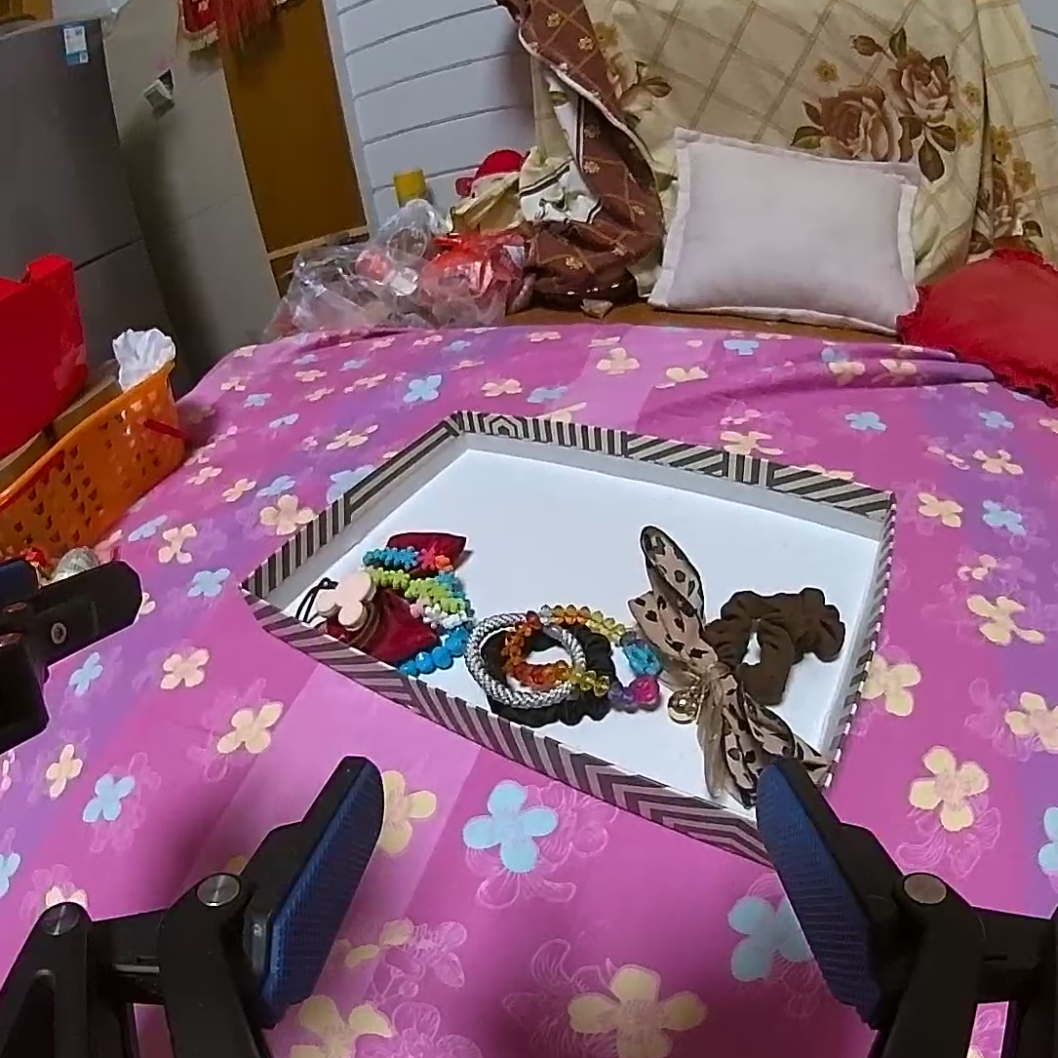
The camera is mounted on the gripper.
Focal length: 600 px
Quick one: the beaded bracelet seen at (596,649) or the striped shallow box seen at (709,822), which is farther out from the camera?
the beaded bracelet
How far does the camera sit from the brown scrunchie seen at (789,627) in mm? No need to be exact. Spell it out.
two hundred fifty-eight millimetres
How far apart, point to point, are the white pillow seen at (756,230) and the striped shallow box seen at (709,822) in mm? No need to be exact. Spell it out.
eight hundred seventy-two millimetres
